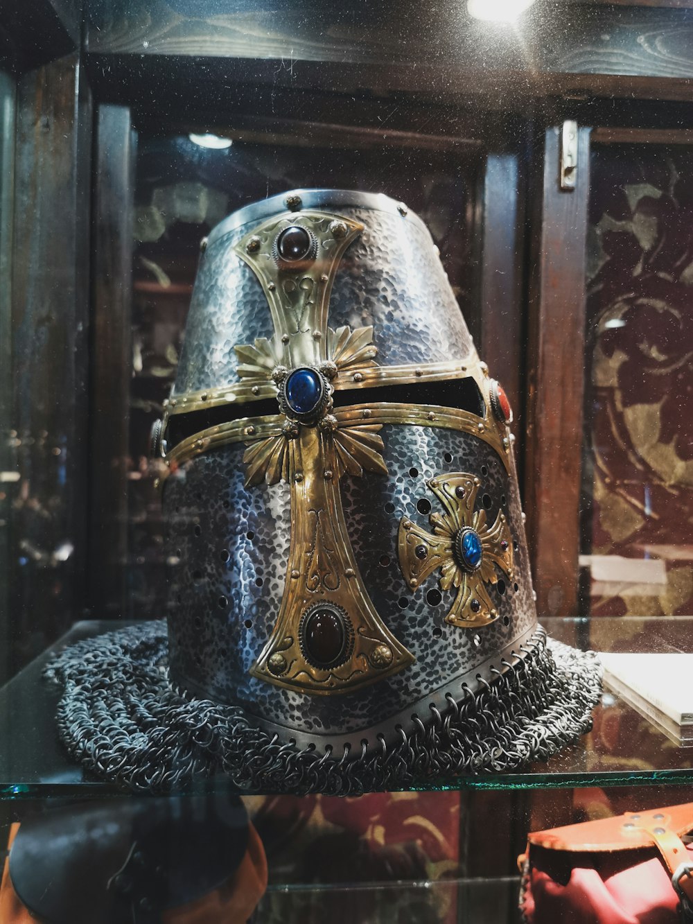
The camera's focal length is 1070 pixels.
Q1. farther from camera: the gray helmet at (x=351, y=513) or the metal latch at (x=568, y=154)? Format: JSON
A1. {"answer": "metal latch"}

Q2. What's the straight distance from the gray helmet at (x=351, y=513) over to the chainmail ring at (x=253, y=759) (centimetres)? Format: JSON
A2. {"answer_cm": 15.4}

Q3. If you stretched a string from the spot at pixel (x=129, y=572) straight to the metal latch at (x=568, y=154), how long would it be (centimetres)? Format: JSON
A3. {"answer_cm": 45.8}

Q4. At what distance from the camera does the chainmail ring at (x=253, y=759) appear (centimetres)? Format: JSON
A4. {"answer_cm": 62.1}

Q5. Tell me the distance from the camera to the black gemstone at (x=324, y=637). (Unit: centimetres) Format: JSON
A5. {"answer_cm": 63.1}

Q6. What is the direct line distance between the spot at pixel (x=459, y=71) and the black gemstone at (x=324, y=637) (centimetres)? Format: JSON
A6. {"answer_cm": 39.5}

